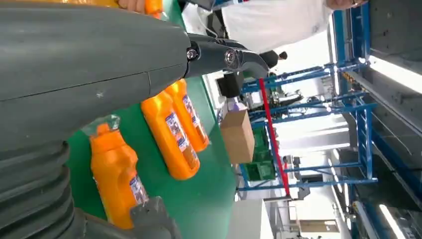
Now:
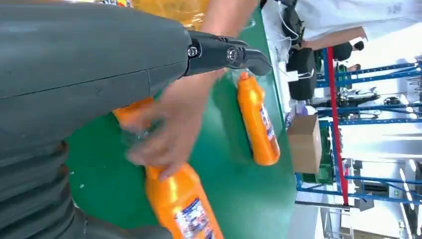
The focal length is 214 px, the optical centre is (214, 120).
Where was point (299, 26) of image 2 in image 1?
[222, 30]
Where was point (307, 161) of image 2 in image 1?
[241, 152]
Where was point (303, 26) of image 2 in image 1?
[226, 31]
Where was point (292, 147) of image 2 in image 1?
[226, 140]
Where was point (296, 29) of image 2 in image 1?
[220, 33]
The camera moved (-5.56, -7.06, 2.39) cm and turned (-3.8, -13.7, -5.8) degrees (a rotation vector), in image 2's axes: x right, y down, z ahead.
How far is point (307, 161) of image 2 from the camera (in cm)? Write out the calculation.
In image 1: (241, 152)
Lens distortion: small
With the camera's turn undone = (241, 152) rotated by (3.8, 13.7, 5.8) degrees = (292, 144)
Disparity in y = 144 - 161 = -17 px
Pixels from centre = 144 - 120 = 24 px
Depth = (focal length * move down - pixels from centre * move ahead) / disparity = (214 * (-7.06) - 24 * 2.39) / (-17) = (-1510.84 - 57.36) / (-17) = -1568.2 / (-17) = 92.2 cm
